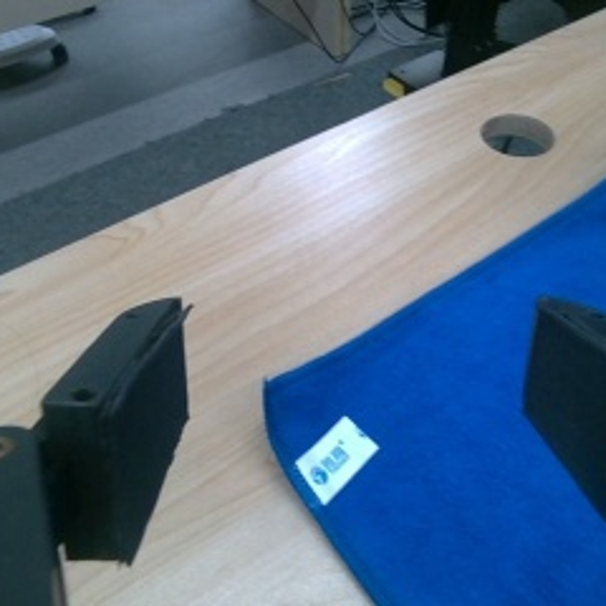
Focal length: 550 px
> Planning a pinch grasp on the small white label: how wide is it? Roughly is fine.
0.02 metres
